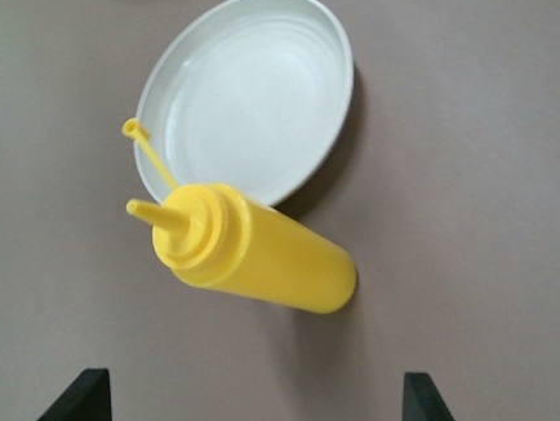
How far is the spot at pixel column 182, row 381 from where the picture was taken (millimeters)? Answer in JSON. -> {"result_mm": 372}
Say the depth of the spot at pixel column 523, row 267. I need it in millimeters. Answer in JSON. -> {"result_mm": 285}
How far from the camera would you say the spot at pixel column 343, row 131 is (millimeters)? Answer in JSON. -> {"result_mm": 367}
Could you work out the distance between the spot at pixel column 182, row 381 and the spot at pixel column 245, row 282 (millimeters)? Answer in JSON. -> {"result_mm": 178}
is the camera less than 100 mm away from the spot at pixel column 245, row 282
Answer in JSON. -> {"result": false}
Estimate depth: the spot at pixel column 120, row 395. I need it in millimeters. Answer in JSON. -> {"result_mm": 394}
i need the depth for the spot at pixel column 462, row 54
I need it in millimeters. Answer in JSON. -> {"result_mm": 339}
